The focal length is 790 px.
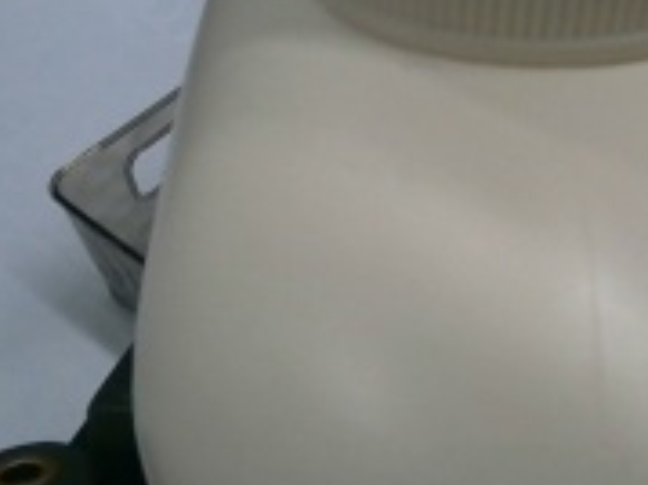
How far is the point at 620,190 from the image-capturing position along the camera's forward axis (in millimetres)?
62

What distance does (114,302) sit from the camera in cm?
38.2

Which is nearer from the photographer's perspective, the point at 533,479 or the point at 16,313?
the point at 533,479

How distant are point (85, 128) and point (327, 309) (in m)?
0.419

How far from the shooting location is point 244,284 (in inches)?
2.60

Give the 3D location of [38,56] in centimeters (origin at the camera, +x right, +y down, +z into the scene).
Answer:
(-16.9, -11.1, 49.2)

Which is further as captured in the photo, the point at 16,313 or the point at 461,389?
the point at 16,313

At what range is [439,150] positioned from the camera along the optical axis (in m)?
0.064

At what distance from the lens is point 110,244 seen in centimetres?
31.0

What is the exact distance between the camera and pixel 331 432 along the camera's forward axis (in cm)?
6.0

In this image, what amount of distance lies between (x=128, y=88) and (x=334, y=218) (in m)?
0.431

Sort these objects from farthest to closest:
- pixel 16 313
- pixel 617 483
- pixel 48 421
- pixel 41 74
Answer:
pixel 41 74
pixel 16 313
pixel 48 421
pixel 617 483

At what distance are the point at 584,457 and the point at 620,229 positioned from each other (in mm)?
18

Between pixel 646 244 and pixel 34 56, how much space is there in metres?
0.488

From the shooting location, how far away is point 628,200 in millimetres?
61

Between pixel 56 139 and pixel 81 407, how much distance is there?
168mm

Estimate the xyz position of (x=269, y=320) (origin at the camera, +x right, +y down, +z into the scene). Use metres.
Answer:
(-0.004, 0.006, 0.064)

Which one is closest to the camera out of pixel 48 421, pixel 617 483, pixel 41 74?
pixel 617 483

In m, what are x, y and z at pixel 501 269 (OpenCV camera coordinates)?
(0.014, 0.002, 0.060)

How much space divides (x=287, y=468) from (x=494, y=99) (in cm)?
3.4

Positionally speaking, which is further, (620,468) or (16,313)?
(16,313)

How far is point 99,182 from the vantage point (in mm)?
342

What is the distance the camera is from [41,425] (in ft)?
1.132
